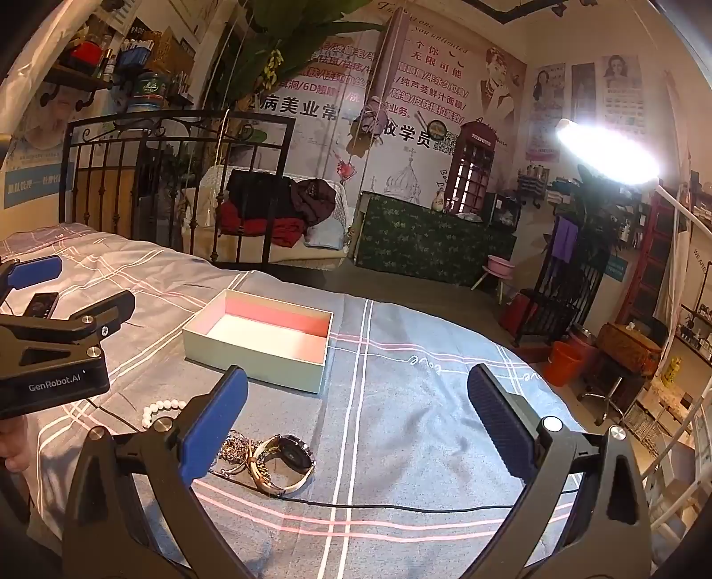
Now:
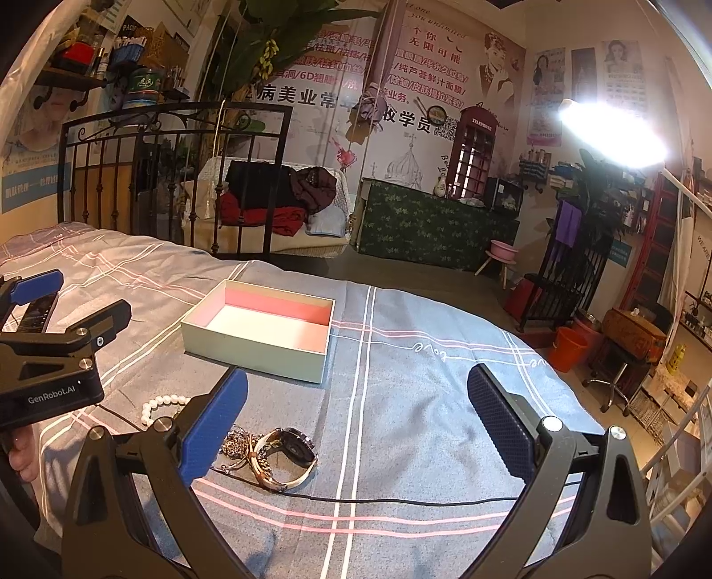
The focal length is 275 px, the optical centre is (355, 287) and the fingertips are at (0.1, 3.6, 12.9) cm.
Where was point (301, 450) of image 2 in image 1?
[299, 456]
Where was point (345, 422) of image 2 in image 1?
[341, 431]
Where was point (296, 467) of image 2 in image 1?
[293, 473]
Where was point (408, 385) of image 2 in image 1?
[403, 396]
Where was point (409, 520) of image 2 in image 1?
[403, 525]
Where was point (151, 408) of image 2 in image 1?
[152, 412]
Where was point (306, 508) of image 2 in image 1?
[303, 512]
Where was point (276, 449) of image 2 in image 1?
[274, 456]
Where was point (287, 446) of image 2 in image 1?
[285, 453]
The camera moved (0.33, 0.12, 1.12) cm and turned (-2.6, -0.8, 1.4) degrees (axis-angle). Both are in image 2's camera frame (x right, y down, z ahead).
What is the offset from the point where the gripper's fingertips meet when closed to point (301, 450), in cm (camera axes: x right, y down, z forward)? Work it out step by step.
In image 1: (299, 456)
Lens distortion: too large to triangulate
Depth ≈ 21.9 cm
Right of the camera ≈ -5.0 cm
Down from the camera ≈ 15.1 cm
From the fingertips = (right, down, depth) − fingertips = (-5.0, 15.1, 21.9) − (0.1, 3.6, 12.9) = (-5.1, 11.5, 9.0) cm
Is that point where the fingertips would close? no
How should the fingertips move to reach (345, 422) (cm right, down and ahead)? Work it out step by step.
In image 1: (341, 431)
Lens distortion: too large to triangulate
Depth ≈ 28.4 cm
Right of the camera ≈ -1.2 cm
Down from the camera ≈ 15.3 cm
From the fingertips = (right, down, depth) − fingertips = (-1.2, 15.3, 28.4) − (0.1, 3.6, 12.9) = (-1.3, 11.7, 15.5) cm
Is that point where the fingertips would close? no
